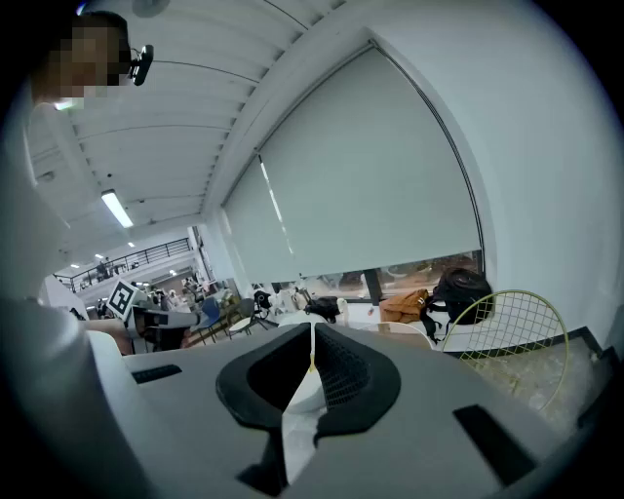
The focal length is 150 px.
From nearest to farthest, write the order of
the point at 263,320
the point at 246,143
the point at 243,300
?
the point at 246,143 < the point at 243,300 < the point at 263,320

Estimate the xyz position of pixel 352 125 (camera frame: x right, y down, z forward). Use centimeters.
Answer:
(30.2, -99.1, 92.5)

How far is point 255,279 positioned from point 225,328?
1328 millimetres

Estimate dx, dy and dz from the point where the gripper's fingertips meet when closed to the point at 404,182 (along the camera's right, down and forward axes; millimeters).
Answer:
(616, -521, 745)

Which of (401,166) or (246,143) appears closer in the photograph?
(401,166)

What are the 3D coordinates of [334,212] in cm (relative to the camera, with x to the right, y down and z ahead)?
(18.5, -34.2, 125.8)

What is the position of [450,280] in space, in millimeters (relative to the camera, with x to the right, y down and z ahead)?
(829, 170, 696)

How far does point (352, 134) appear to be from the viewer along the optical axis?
3.126 ft

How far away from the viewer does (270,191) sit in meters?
1.737

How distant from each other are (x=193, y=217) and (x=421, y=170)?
4500 millimetres

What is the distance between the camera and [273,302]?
2012 millimetres

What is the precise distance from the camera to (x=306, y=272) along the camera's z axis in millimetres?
1700

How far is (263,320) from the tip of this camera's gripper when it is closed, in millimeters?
2760

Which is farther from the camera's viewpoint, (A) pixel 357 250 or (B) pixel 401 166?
(A) pixel 357 250

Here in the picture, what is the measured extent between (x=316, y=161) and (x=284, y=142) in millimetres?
531

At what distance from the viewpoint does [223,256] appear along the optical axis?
3047mm

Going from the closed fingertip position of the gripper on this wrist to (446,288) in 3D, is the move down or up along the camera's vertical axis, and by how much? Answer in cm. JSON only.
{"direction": "down", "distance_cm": 16.4}

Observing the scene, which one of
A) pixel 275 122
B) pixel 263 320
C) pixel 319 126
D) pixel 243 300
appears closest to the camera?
pixel 319 126

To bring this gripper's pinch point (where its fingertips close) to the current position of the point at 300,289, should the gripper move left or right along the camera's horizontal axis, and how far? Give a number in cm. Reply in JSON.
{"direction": "left", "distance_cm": 15.5}

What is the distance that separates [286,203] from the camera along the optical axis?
161.1 centimetres

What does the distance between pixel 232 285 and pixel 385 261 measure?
3.215 m

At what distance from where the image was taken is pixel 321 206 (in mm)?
1326

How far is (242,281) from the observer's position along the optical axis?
2924 millimetres

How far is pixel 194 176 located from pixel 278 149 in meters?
1.689

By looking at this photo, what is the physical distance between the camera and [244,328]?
1734 millimetres

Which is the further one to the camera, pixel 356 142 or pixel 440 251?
pixel 356 142

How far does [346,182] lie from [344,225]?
355 millimetres
